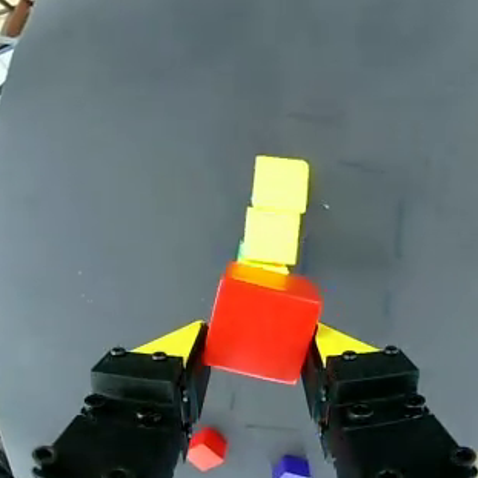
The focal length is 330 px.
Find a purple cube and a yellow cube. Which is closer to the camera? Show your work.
Purple cube: at (292, 472), depth: about 24.4 cm
Yellow cube: at (278, 179), depth: about 18.9 cm
Comparison: 18.9 < 24.4
Closer to the camera: yellow cube
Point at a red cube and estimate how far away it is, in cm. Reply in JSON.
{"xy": [265, 311], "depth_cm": 9.0}
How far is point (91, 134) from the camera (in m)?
0.278
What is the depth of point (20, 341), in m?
0.274
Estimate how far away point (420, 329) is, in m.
0.274
